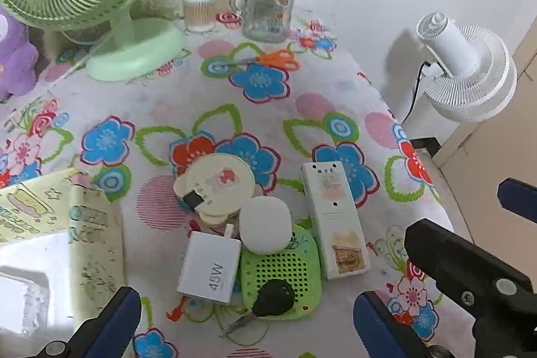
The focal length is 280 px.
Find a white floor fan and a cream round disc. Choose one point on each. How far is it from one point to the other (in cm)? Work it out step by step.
White floor fan: at (468, 75), depth ≈ 44.9 cm
Cream round disc: at (215, 185), depth ≈ 28.3 cm
Gap across the image ≈ 62.8 cm
Depth gap = 44.9 - 28.3 = 16.6 cm
Straight-line distance = √(gap across the image² + depth gap²) = √(62.8² + 16.6²) = 65.0 cm
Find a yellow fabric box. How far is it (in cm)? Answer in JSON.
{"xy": [96, 222], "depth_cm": 20.1}
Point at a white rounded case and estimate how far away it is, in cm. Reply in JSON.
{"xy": [266, 224], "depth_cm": 25.1}
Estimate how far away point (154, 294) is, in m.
0.245
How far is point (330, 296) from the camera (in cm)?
25.0
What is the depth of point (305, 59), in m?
0.392
